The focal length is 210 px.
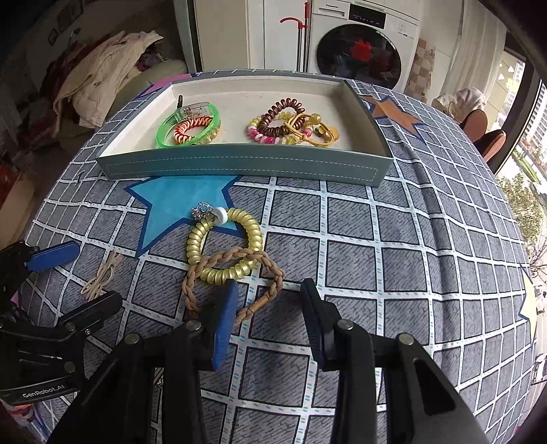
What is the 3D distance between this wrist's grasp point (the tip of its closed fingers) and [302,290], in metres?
0.024

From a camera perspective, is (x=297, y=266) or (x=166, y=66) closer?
(x=297, y=266)

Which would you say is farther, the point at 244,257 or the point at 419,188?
the point at 419,188

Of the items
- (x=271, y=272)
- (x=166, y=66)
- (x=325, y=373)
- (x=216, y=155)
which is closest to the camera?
(x=325, y=373)

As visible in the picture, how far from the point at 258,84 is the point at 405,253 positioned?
0.309 m

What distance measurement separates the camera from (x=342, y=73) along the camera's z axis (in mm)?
890

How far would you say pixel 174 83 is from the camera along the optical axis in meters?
0.266

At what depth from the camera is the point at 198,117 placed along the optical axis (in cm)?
21.1

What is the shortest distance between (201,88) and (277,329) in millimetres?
358

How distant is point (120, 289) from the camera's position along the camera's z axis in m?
0.126

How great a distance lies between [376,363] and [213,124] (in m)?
0.227

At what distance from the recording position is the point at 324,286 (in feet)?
0.423

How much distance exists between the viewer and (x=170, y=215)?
159 mm

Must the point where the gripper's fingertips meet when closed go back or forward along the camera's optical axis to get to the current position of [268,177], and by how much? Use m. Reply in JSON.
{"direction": "forward", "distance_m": 0.050}

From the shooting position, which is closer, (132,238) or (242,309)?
(242,309)

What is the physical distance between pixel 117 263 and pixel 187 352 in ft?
0.397

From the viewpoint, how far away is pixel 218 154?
0.516 ft

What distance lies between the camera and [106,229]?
0.153m

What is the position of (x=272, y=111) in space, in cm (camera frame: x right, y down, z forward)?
(0.5, -13.1, 20.0)

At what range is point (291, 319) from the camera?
0.118 metres

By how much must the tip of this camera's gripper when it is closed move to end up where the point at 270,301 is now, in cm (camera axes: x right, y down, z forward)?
(0.1, 0.5, -0.5)

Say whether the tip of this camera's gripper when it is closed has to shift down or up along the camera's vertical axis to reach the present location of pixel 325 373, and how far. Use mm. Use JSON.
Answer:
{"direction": "down", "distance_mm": 45}

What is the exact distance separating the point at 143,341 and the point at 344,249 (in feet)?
0.438

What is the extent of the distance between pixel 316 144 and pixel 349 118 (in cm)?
10.0

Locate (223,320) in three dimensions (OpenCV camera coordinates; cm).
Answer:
(-1.9, 3.8, 8.4)

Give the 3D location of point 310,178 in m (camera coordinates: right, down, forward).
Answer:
(0.038, -0.047, 0.175)

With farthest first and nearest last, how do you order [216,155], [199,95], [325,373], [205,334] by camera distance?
[199,95], [216,155], [325,373], [205,334]
